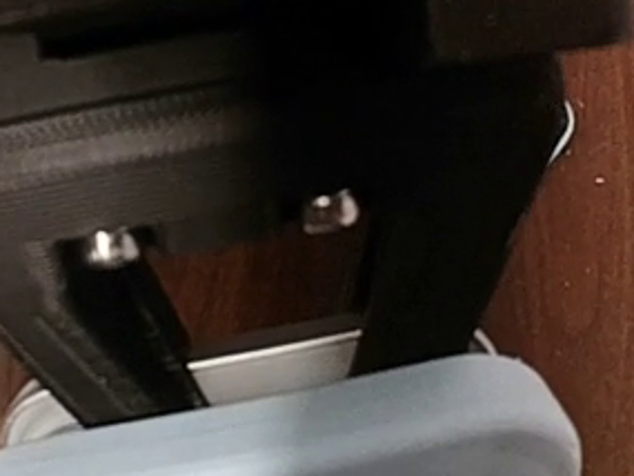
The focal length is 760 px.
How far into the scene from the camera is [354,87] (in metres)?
0.06

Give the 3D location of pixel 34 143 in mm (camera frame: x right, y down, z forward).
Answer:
(-24, -8, 61)

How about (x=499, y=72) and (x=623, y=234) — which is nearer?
(x=499, y=72)

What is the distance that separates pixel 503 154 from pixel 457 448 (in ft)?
0.10

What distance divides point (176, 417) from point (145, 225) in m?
0.02

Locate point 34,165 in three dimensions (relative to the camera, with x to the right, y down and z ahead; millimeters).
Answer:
(-24, -6, 62)

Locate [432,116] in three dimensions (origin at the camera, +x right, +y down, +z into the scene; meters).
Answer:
(0.010, -0.011, 0.066)

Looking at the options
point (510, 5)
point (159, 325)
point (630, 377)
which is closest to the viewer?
point (510, 5)

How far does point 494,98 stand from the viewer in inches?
2.58

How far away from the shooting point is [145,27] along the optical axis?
6.0 cm

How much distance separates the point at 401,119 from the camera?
66 mm

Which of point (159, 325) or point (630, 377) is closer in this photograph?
point (159, 325)

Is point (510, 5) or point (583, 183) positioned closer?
point (510, 5)

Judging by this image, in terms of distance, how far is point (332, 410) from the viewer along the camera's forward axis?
0.08 m

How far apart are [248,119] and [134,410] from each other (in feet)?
0.12

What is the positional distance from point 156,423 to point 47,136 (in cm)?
3.2

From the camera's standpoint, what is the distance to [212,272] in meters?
0.28

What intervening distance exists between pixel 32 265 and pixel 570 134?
12.63 inches

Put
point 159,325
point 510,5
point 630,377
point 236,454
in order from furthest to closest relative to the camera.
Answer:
point 630,377
point 159,325
point 236,454
point 510,5

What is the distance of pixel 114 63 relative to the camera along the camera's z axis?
0.200ft

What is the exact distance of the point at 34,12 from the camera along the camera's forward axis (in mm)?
38

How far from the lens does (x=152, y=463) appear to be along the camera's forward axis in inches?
2.84

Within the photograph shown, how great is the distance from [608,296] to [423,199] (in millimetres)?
295
